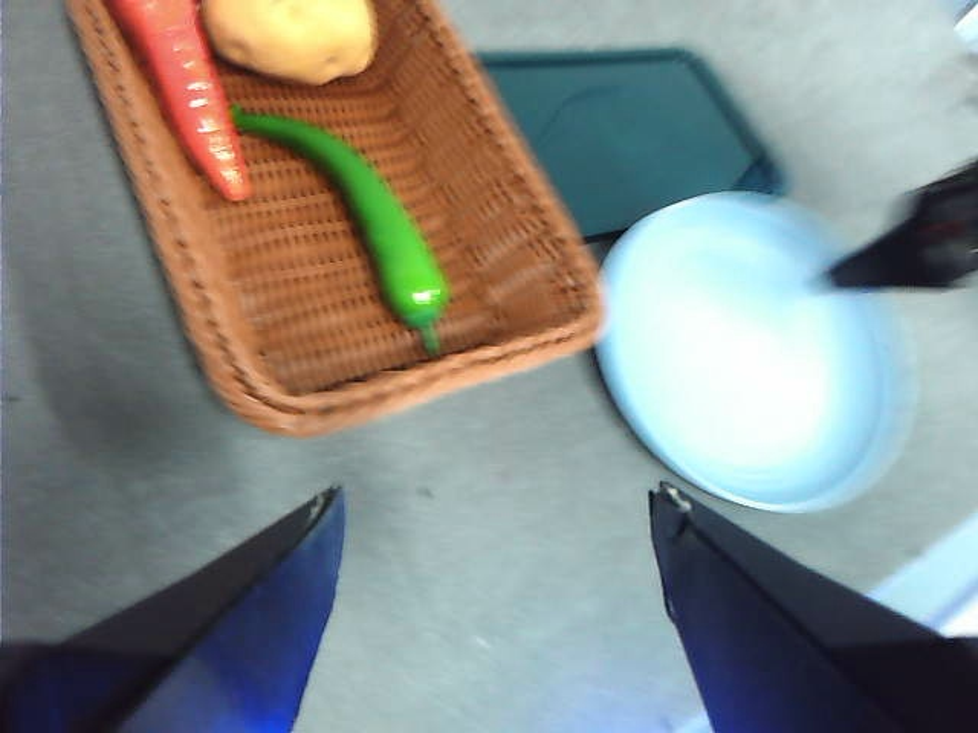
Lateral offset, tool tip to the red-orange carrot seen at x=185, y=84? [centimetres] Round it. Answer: My estimate is 15 centimetres to the left.
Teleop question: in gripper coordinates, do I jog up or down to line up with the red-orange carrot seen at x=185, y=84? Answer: To aim directly at the red-orange carrot seen at x=185, y=84, the end effector must shift, in its own frame, up.
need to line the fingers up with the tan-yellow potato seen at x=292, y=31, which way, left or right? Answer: Confirmed: left.
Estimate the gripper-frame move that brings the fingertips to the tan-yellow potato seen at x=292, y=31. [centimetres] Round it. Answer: The hand-frame displacement from the fingertips to the tan-yellow potato seen at x=292, y=31 is 11 centimetres to the left, 11 centimetres up and 30 centimetres forward.
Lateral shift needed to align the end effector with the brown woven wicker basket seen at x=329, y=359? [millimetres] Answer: It comes to 85 millimetres to the left.
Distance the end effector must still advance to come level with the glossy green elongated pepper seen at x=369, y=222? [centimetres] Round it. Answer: Looks like 25 centimetres.
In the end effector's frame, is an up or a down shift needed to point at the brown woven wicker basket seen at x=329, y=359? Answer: Move the gripper down.
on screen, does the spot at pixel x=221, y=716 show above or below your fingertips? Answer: The spot at pixel x=221, y=716 appears below the fingertips in the image.
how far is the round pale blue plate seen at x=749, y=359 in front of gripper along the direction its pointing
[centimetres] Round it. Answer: Roughly 33 centimetres.
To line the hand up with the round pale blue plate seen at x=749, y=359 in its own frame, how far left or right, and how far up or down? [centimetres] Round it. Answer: Move 16 centimetres to the right and 8 centimetres down.
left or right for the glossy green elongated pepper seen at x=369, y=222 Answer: I'm going with left.
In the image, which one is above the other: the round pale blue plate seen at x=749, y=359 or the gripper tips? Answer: In the image, the round pale blue plate seen at x=749, y=359 is above the gripper tips.
